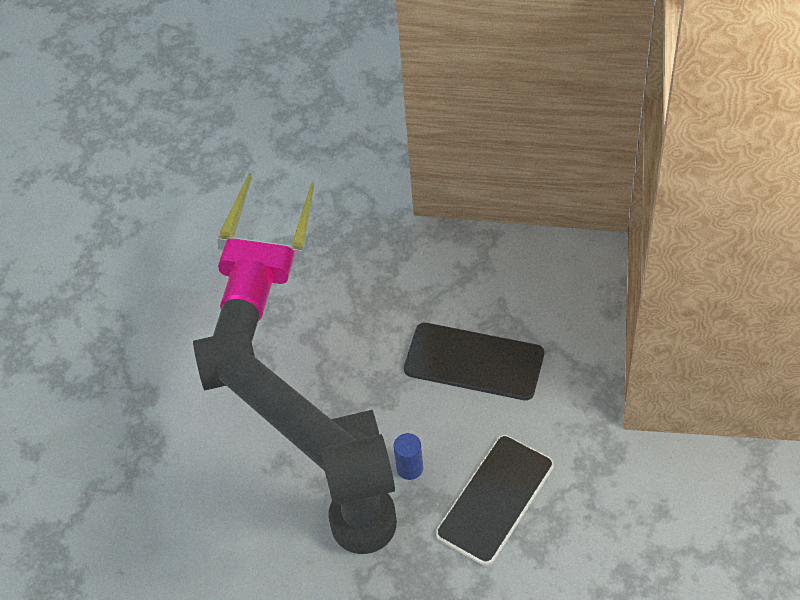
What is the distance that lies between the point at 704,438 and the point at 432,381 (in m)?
0.319

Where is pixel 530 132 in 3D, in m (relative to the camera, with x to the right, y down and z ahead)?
(0.151, -0.194, 1.672)

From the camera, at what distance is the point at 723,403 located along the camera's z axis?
5.175ft

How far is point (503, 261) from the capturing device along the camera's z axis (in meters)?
1.791

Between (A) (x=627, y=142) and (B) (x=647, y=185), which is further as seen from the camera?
(A) (x=627, y=142)

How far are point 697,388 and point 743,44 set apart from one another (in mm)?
524

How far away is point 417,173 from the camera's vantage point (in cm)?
176.4

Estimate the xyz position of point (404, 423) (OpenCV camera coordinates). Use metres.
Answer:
(0.005, 0.143, 1.669)

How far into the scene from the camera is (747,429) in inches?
63.71

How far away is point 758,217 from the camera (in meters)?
1.304

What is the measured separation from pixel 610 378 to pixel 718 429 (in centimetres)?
14.0

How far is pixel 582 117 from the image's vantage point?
5.374ft

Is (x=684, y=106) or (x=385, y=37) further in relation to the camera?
(x=385, y=37)

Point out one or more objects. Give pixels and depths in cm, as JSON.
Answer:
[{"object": "phone", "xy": [474, 361], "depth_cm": 170.2}]

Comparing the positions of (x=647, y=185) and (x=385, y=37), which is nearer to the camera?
(x=647, y=185)

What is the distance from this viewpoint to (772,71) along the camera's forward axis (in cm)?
115.0

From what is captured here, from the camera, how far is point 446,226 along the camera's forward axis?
1827 millimetres

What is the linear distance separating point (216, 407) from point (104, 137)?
0.463 meters
